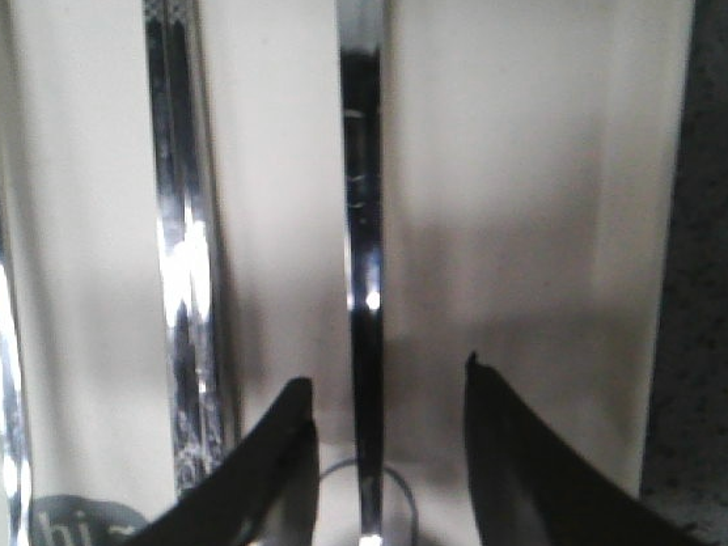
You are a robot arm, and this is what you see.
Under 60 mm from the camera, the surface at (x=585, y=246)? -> no
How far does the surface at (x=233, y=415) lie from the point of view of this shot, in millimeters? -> 136
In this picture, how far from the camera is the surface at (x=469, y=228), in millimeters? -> 121
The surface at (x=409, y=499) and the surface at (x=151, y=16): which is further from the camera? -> surface at (x=409, y=499)
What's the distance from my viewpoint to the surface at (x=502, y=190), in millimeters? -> 118
